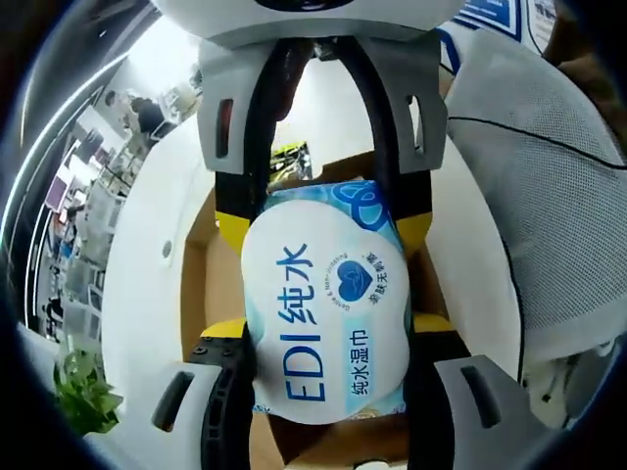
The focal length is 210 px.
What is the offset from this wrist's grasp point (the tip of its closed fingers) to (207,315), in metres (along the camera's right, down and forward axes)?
(-0.164, 0.077, 0.123)

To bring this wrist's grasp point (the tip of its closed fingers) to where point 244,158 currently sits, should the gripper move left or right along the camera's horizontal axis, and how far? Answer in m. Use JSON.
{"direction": "left", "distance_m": 0.031}

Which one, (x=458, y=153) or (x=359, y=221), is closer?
(x=359, y=221)

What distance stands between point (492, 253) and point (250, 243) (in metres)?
0.267

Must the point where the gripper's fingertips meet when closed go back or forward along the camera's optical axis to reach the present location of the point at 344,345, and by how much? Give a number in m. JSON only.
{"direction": "back", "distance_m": 0.052}

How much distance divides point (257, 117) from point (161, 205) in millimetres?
577

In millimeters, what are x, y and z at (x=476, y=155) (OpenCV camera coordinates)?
(238, -112, 242)

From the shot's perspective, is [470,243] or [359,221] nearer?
[359,221]

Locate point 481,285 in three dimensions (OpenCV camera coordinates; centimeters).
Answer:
(18.8, 6.8, 18.6)

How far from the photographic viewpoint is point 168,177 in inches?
20.28

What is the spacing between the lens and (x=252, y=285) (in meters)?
0.086

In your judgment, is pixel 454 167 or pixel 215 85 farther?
pixel 454 167

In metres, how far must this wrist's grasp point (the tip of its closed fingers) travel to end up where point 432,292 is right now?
0.094

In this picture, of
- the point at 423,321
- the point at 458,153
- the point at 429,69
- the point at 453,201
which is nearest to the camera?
the point at 429,69

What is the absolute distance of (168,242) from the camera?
0.375m

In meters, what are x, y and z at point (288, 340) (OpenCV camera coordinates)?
(-0.014, 0.046, 0.075)

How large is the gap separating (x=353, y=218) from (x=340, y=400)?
0.081m

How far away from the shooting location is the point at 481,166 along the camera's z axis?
235 millimetres

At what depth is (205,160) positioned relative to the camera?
83 millimetres

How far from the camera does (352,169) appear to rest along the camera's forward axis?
0.208 meters

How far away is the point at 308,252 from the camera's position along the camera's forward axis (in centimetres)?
8.6

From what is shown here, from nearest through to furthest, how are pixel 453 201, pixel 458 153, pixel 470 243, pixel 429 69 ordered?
1. pixel 429 69
2. pixel 470 243
3. pixel 453 201
4. pixel 458 153

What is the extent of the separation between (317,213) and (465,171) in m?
0.276

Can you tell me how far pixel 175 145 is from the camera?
0.625m

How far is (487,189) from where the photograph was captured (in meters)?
0.229

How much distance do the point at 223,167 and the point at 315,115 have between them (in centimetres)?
37.8
